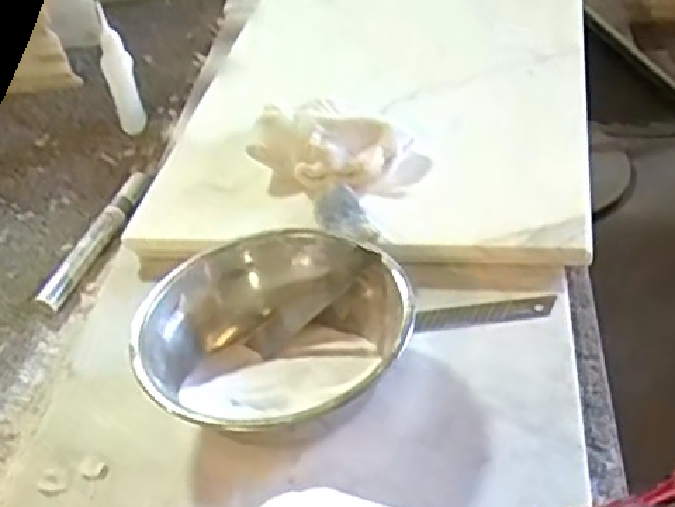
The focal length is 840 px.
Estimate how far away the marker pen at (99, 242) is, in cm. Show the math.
Edges: (147, 173), (44, 308)
Actual span across the line of sight ≈ 12.2 cm
Apparent span = √((147 − 44)² + (308 − 173)²) = 170 px
Distance = focal length × actual span / apparent span = 840 × 12.2 / 170 = 60.3 cm
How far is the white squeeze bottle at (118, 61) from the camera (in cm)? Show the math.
Edges: (96, 4), (140, 133)
Actual span across the line of sight ≈ 11.5 cm
Apparent span = √((140 − 96)² + (133 − 4)²) = 136 px
Distance = focal length × actual span / apparent span = 840 × 11.5 / 136 = 71.0 cm
